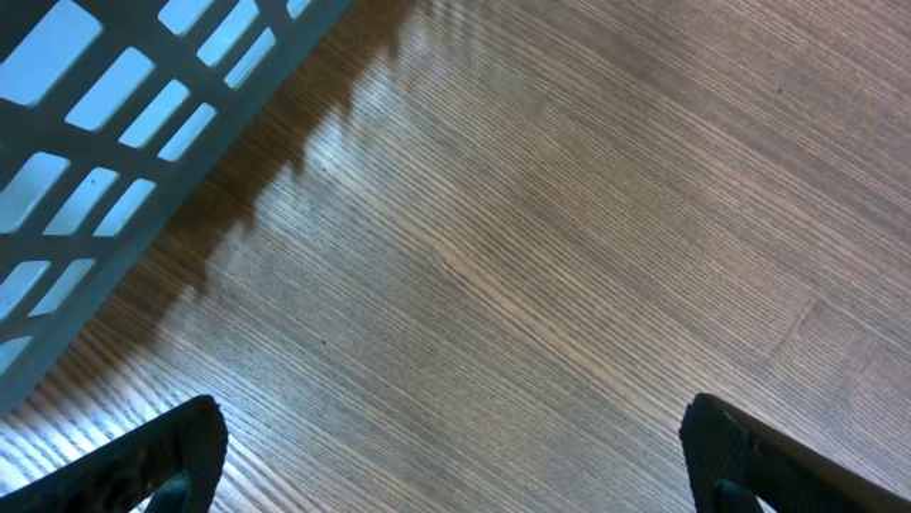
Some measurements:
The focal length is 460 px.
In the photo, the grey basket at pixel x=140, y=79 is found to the left of the gripper.
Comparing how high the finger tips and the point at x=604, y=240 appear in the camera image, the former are lower.
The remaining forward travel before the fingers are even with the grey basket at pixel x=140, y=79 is 7.8 cm.
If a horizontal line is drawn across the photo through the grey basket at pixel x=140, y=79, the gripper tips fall below it.
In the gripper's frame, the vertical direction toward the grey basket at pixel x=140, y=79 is up.
